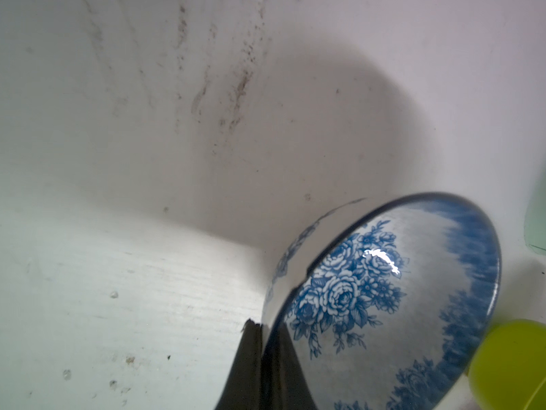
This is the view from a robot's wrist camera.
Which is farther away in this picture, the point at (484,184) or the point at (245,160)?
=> the point at (484,184)
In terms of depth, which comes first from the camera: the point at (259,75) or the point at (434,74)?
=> the point at (259,75)
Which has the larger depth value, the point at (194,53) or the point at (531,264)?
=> the point at (531,264)
